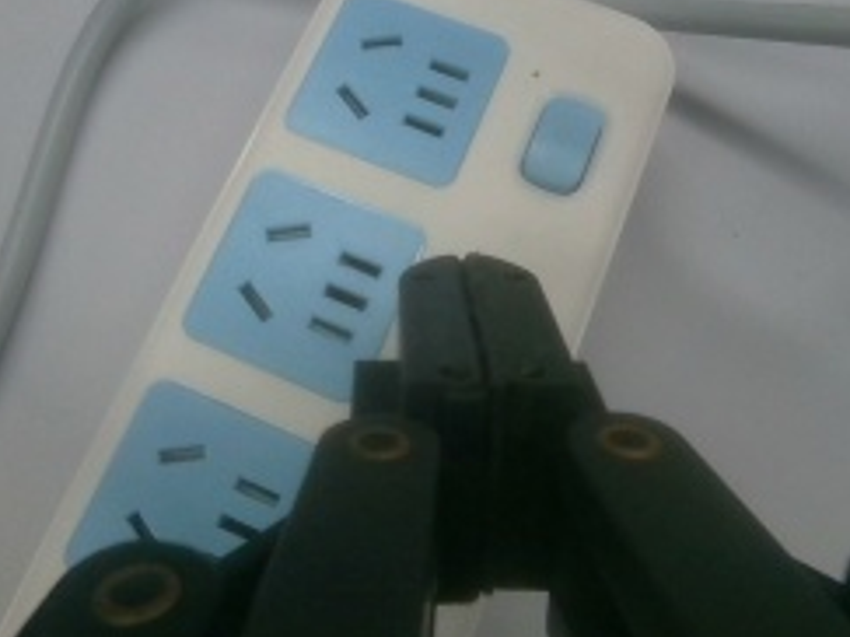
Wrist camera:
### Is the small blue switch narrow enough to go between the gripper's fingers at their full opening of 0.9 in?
yep

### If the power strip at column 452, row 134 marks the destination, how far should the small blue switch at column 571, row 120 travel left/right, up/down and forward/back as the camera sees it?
left by 0.9 in / down by 0.1 in / forward by 0.0 in

